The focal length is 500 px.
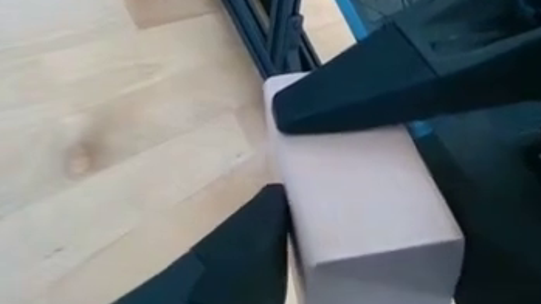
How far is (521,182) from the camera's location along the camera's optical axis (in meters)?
0.139

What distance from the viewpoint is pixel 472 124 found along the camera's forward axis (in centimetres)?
15.6

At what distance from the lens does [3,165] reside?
0.330m

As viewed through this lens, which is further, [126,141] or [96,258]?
[126,141]

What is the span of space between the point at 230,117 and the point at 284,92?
34.9 cm

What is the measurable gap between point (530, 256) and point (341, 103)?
0.171 ft

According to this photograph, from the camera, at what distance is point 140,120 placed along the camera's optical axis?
40.3cm

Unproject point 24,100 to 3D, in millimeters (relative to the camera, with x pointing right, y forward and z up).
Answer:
(-164, 350, 35)

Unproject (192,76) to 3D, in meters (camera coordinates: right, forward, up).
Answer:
(-0.067, 0.449, 0.067)

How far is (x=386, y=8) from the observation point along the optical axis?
1925mm

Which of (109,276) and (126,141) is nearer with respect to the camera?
(109,276)

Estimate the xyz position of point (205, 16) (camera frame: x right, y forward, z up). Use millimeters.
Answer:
(-61, 482, 130)

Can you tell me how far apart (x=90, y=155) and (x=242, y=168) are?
0.134 m

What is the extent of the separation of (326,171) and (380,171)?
0.011 metres

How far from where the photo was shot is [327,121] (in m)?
0.111

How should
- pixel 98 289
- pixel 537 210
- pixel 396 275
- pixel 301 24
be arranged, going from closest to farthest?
pixel 396 275 < pixel 537 210 < pixel 98 289 < pixel 301 24

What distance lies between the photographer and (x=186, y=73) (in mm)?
446

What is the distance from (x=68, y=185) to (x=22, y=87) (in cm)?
7.3

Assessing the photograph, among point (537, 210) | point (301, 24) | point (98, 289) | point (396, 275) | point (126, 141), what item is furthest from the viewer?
point (301, 24)

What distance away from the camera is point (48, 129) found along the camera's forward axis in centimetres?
35.5

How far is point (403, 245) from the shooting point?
0.293ft

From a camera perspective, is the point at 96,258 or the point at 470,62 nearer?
the point at 470,62

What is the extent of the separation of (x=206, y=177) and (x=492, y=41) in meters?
0.334
